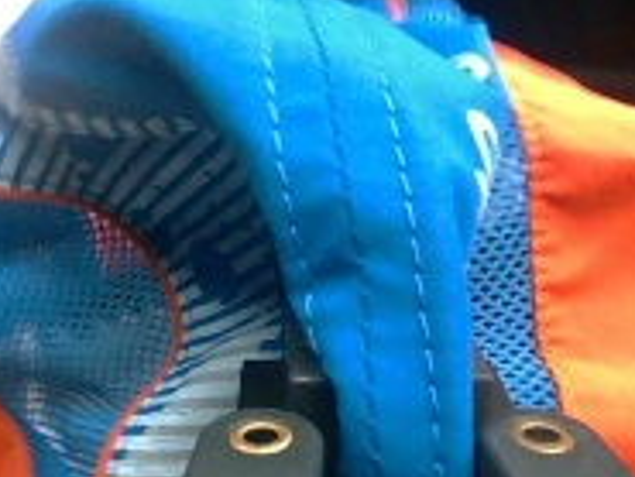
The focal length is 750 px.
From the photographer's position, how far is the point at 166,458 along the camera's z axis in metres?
0.105

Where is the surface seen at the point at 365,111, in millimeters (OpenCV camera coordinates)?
(5, -15, 88)

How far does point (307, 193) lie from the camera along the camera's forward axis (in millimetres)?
85

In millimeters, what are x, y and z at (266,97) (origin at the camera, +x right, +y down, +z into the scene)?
(-6, -16, 89)

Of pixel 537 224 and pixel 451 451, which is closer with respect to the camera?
pixel 451 451

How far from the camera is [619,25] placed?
1.488m

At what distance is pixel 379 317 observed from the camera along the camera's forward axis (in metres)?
0.082

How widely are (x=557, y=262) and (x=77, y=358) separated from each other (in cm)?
8.3

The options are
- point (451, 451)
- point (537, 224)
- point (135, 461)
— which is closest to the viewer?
point (451, 451)

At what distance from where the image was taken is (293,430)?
0.246 ft

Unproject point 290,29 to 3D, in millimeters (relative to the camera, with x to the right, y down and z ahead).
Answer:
(-3, -25, 93)

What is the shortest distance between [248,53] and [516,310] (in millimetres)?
63

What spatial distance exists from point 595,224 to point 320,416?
0.257ft

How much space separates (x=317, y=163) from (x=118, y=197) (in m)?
0.046

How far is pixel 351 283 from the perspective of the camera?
8.3 cm

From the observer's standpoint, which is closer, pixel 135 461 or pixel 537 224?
pixel 135 461

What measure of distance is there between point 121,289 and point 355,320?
51mm

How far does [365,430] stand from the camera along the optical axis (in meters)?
0.078

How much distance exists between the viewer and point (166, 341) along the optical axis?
0.373ft

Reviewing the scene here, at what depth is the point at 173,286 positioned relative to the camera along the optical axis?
0.378 ft

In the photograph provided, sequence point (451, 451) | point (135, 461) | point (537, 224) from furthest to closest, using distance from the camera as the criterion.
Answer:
point (537, 224)
point (135, 461)
point (451, 451)
